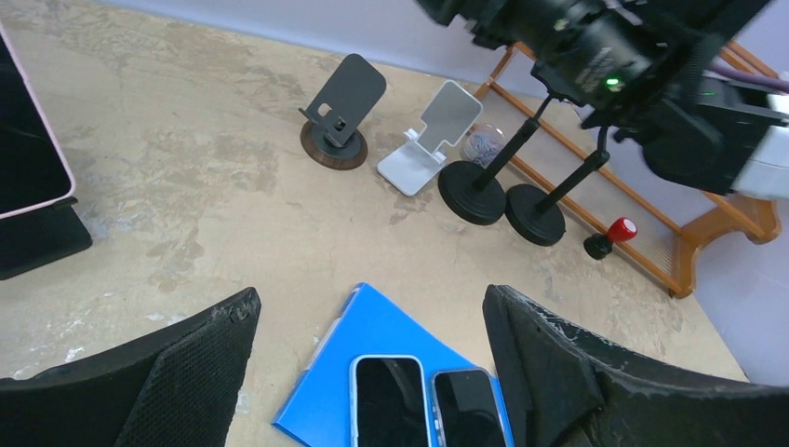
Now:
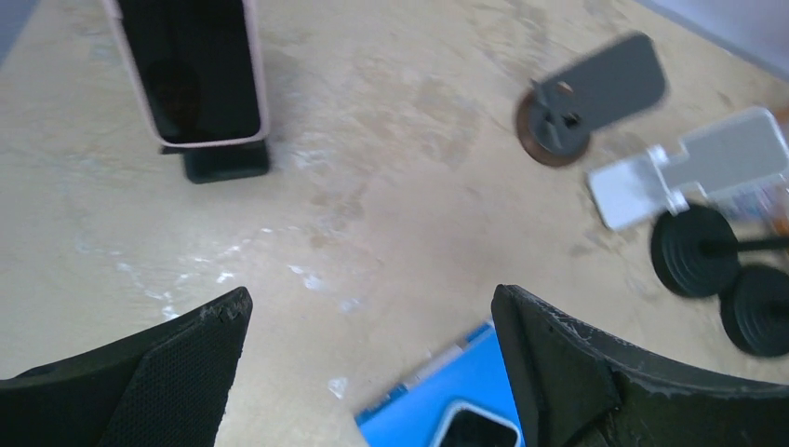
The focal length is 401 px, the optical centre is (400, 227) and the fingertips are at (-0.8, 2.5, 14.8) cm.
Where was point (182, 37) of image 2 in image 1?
out of view
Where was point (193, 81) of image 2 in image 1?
out of view
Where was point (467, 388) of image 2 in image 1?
[362, 346]
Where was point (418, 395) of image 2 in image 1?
[320, 368]
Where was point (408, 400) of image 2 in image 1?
[313, 377]
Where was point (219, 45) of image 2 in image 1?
out of view
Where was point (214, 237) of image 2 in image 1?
[46, 321]
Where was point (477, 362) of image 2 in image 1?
[358, 322]
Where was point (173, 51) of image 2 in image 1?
out of view
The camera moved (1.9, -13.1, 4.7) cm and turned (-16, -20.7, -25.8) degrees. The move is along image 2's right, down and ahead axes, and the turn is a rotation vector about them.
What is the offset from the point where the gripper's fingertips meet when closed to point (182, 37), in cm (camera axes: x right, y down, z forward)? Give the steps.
Match in image 1: out of view, so can't triangulate
Depth ≈ 23.4 cm
Right of the camera ≈ -12.9 cm
Down from the camera ≈ -11.2 cm
From the fingertips = (right, down, depth) − fingertips = (-12.9, -11.2, 23.4) − (-0.8, 2.5, 14.8) = (-12.1, -13.7, 8.6) cm
If I closed now, would that point be between the fingertips? no
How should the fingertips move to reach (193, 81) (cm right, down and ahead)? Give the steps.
Match in image 1: out of view, so can't triangulate
Depth ≈ 25.2 cm
Right of the camera ≈ -13.2 cm
Down from the camera ≈ -9.3 cm
From the fingertips = (right, down, depth) − fingertips = (-13.2, -9.3, 25.2) − (-0.8, 2.5, 14.8) = (-12.4, -11.8, 10.4) cm
If I closed now, would that point be between the fingertips? no
